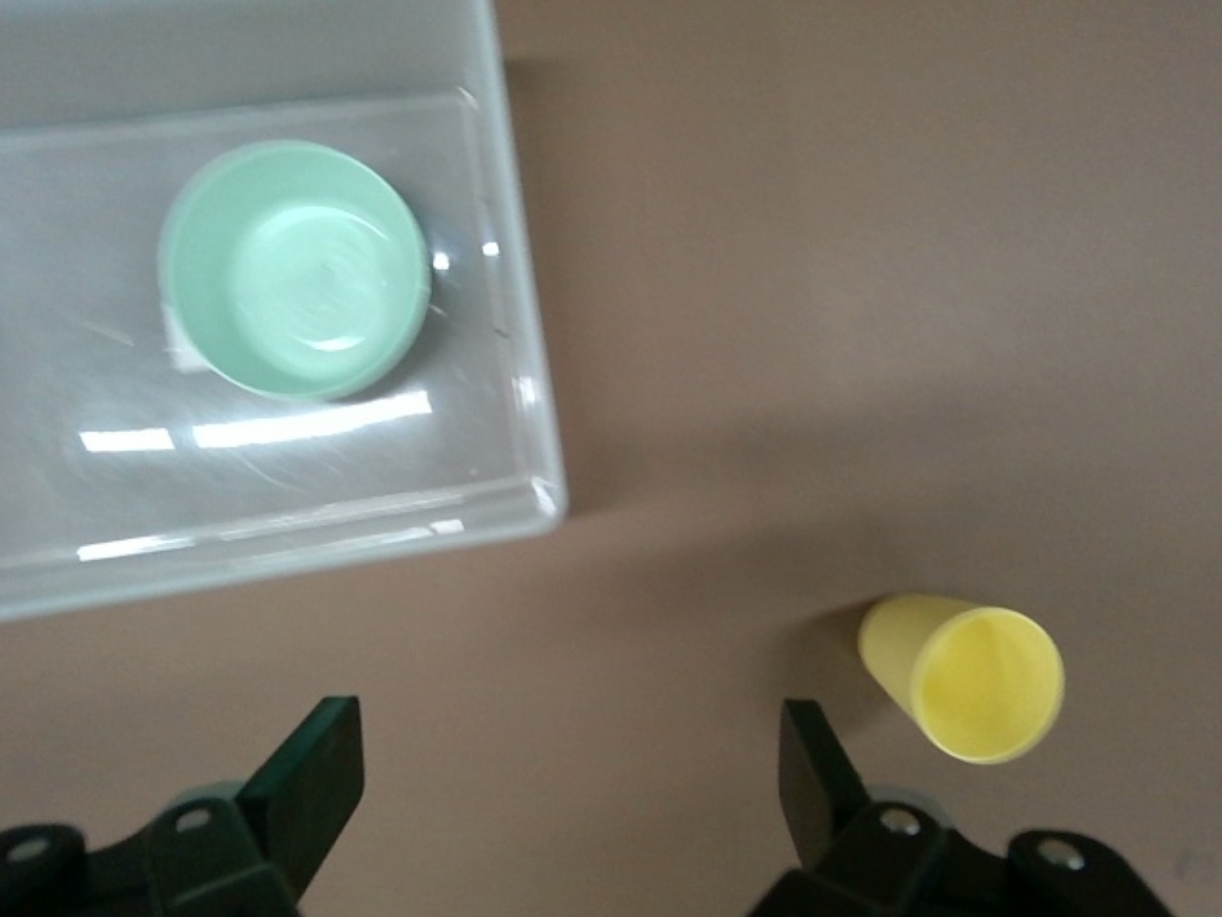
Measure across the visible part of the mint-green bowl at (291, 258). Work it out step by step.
Real size ≈ 12.4 cm
Edge pixels: (294, 142), (294, 398)
Size in pixels = 398 − 142 = 256 px
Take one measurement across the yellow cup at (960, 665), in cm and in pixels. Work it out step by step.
Real size ≈ 7.5 cm
Edge pixels: (945, 751), (972, 605)
Size in pixels = √((972 − 945)² + (751 − 605)²) = 148 px
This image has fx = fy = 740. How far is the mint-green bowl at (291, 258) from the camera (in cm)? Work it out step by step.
Distance from the camera = focal length × real size ÷ size in pixels = 740 × 12.4 ÷ 256 = 35.8 cm
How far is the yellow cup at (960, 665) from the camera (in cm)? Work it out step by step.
Distance from the camera = focal length × real size ÷ size in pixels = 740 × 7.5 ÷ 148 = 37.5 cm
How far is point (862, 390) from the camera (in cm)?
42.8
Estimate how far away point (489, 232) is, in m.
0.400
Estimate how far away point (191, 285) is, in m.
0.365
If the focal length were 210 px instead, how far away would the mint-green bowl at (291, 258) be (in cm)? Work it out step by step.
Distance from the camera = focal length × real size ÷ size in pixels = 210 × 12.4 ÷ 256 = 10.2 cm
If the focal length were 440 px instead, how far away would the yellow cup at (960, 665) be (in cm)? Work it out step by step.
Distance from the camera = focal length × real size ÷ size in pixels = 440 × 7.5 ÷ 148 = 22.3 cm
